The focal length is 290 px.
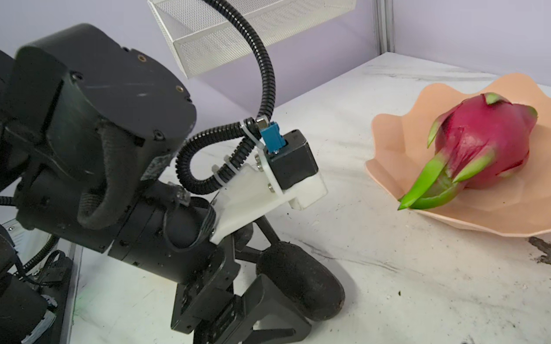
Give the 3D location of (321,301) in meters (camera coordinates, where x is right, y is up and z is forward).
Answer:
(0.040, -0.103, 0.239)

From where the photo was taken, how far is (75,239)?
0.191 meters

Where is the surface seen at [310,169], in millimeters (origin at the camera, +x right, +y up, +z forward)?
(26, 1, 205)

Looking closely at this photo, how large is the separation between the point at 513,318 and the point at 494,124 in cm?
16.1

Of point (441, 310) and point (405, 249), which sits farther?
point (405, 249)

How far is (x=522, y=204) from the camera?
26.1 centimetres

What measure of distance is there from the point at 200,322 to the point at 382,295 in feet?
0.514

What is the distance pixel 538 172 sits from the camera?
28.0cm

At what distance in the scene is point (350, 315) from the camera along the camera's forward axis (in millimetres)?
249

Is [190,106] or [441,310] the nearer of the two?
[190,106]

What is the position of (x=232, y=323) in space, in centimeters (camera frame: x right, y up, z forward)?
(-2.7, -9.4, 19.3)

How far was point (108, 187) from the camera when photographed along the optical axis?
0.515 ft

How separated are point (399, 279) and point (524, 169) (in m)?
0.188

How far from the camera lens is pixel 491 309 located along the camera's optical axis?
211mm

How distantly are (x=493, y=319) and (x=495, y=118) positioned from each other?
0.557 feet

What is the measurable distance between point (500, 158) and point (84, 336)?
1.501 ft

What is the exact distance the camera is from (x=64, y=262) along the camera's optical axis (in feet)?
1.429

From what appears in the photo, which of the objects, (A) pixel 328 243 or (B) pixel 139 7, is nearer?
(A) pixel 328 243

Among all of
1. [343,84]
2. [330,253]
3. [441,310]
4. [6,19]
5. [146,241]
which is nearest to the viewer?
[146,241]

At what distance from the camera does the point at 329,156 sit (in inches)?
17.79

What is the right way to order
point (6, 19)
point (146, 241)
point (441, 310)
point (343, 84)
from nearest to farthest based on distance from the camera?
point (146, 241)
point (441, 310)
point (6, 19)
point (343, 84)

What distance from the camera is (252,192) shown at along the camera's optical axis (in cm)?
21.2

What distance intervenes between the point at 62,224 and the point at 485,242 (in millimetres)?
333
